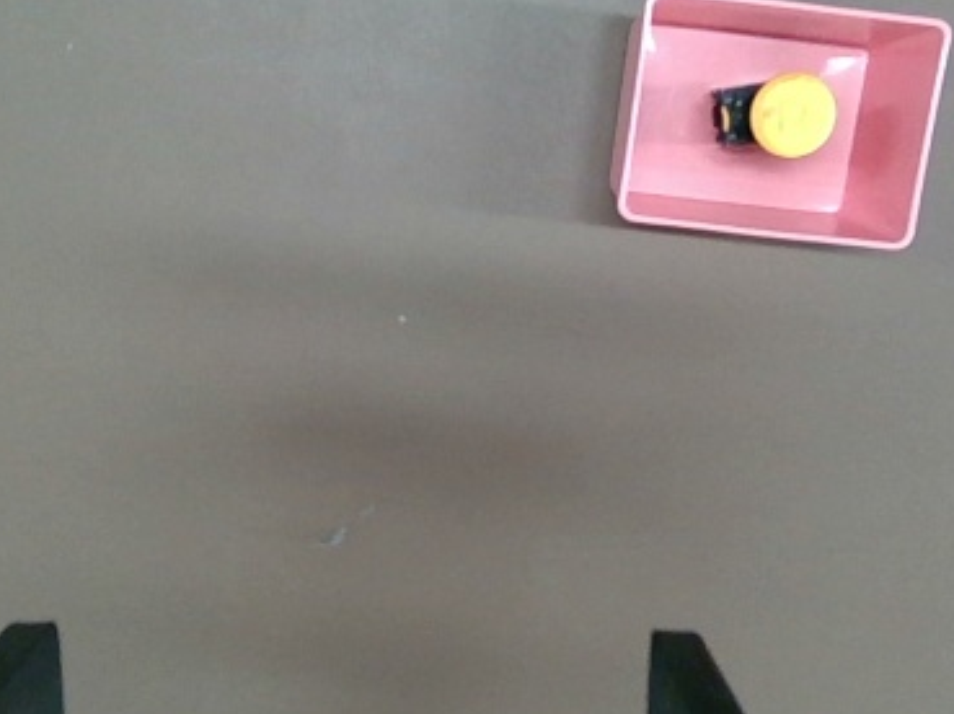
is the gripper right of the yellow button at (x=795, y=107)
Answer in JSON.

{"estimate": false}

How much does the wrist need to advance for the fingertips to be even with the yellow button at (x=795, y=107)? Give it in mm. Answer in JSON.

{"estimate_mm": 307}

